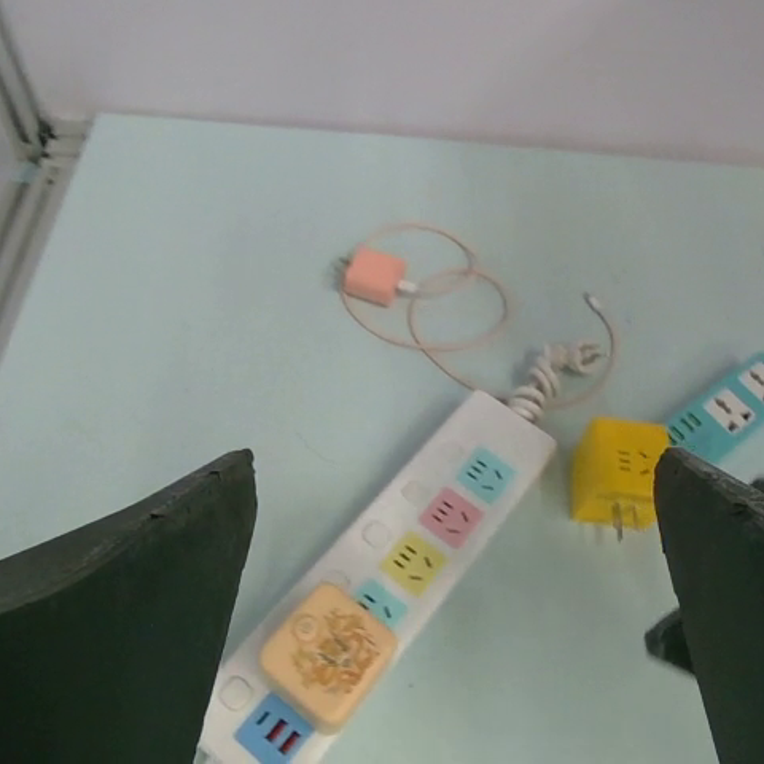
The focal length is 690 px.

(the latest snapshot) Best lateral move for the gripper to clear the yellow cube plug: left.
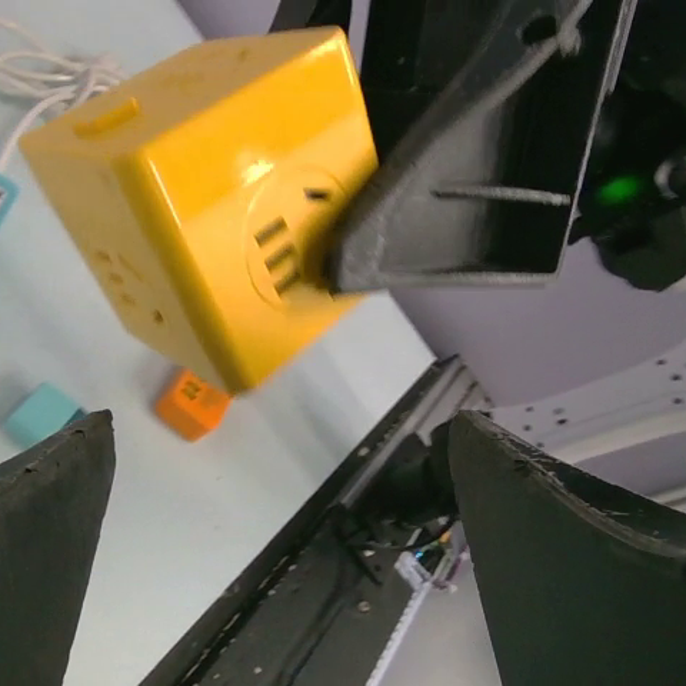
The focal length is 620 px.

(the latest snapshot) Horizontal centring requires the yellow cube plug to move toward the right.
